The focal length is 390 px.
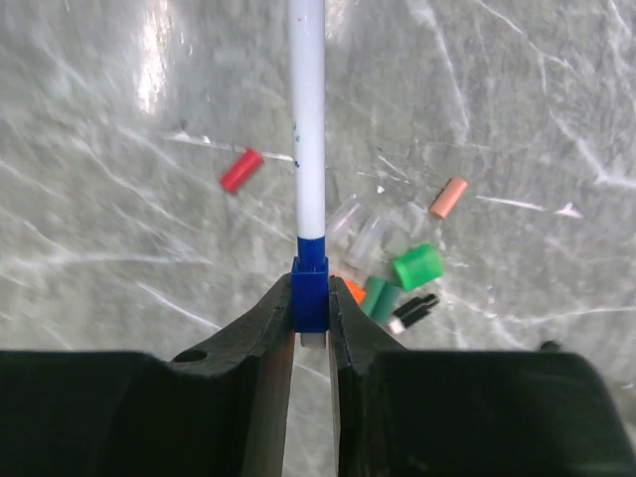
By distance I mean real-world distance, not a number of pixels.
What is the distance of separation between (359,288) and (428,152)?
0.358ft

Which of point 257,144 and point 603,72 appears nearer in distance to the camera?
point 257,144

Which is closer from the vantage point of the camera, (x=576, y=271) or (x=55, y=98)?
(x=55, y=98)

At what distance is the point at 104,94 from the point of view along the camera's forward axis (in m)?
0.232

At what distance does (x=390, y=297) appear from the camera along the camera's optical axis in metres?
0.281

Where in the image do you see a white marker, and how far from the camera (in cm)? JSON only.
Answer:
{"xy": [306, 119], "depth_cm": 10.7}

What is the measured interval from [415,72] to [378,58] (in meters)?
0.029

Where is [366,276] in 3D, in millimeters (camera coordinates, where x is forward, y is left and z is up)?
(285, -30, -29)

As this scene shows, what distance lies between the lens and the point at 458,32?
270 millimetres

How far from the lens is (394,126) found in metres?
0.271

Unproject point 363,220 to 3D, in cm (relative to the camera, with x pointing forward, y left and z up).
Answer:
(27.7, -2.7, 1.2)

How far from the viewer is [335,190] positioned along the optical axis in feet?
0.885

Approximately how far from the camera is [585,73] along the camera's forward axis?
0.294 m

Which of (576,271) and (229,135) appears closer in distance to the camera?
(229,135)

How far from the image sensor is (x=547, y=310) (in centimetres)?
32.3

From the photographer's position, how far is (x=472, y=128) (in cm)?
28.3

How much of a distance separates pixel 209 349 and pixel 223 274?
190 mm

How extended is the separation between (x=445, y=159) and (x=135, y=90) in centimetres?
21.0
